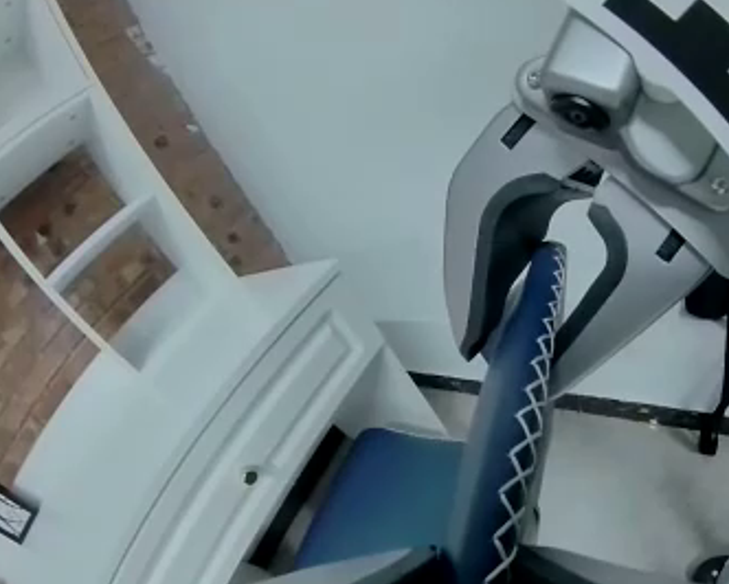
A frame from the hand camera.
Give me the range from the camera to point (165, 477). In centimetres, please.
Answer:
33.5 centimetres
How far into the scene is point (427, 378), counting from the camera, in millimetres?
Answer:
1213 millimetres
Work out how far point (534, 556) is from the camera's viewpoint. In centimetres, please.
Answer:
6.7 centimetres
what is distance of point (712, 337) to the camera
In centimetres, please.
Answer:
44.1 centimetres
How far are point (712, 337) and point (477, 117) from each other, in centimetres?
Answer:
64.1 centimetres
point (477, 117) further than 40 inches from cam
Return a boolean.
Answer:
false
